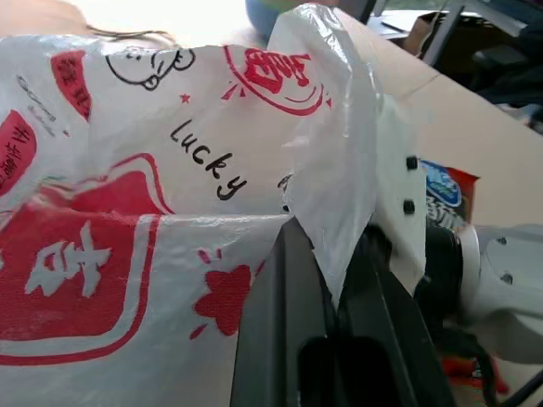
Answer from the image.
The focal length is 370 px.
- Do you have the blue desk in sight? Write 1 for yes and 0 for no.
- 0
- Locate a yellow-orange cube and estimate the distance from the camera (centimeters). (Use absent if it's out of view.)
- absent
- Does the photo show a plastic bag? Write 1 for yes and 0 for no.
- 1
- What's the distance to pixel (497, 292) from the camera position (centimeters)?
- 16.5 cm
